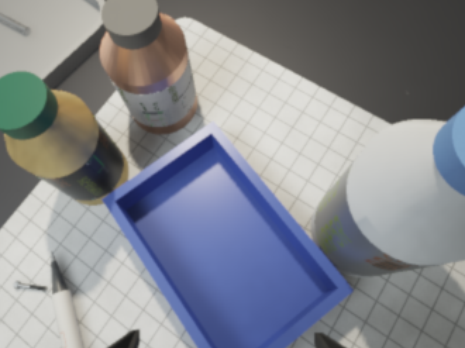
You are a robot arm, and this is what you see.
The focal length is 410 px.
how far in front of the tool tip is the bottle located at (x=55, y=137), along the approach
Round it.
4 centimeters

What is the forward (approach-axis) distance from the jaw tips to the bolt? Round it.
10 centimeters

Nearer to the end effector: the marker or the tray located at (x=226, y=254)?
The tray

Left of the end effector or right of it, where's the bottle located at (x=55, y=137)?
Left

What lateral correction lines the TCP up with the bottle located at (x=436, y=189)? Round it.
Right by 7 centimeters

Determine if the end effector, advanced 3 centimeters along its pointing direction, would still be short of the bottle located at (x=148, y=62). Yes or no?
Yes

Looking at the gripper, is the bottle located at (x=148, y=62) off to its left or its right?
Left

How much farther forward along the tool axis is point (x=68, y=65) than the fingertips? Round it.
17 centimeters

